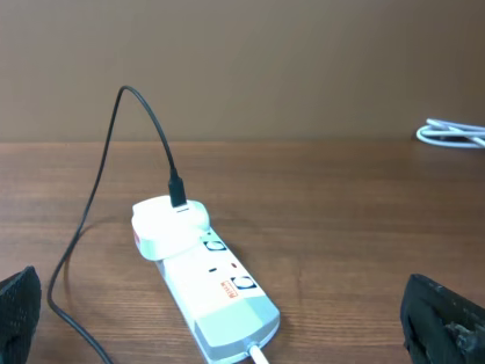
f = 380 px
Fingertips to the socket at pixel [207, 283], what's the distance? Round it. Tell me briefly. 23 cm, roughly.
